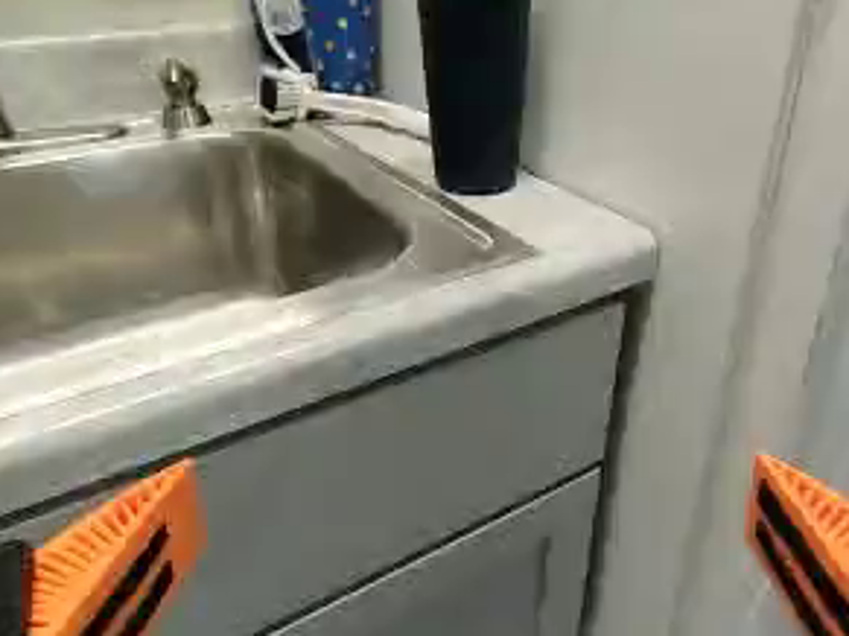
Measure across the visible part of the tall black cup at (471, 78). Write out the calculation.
Physical span ≈ 7.7 cm
Opposite edges: (424, 78), (526, 78)
Span in pixels = 526 − 424 = 102 px
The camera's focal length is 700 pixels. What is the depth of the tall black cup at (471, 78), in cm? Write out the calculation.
Distance = focal length × physical span / span in pixels = 700 × 7.7 / 102 = 52.8 cm
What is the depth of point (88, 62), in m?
0.76
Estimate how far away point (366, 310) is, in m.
0.41
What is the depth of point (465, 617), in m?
0.57
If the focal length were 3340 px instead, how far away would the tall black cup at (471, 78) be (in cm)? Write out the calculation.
Distance = focal length × physical span / span in pixels = 3340 × 7.7 / 102 = 252.1 cm
